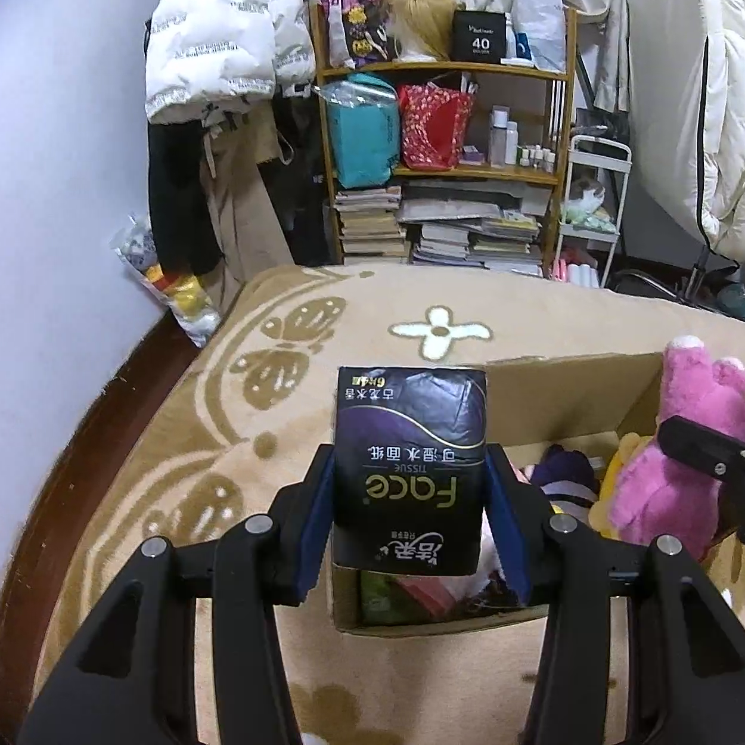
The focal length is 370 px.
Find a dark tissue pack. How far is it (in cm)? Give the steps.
Position in the image: (410, 447)
Opposite edges: (335, 468), (483, 473)
Size in pixels = √((483 - 335)² + (473 - 468)²) = 148 px
Real size ≈ 4.3 cm
Distance = focal length × real size / size in pixels = 370 × 4.3 / 148 = 10.8 cm
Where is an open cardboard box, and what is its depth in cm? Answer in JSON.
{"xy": [571, 388], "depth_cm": 24.5}
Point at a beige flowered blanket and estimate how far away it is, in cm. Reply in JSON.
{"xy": [446, 304], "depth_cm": 46.8}
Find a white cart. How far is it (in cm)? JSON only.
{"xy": [595, 209], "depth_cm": 96.4}
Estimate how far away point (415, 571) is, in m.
0.099
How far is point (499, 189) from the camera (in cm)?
102.9
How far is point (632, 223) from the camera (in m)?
1.180
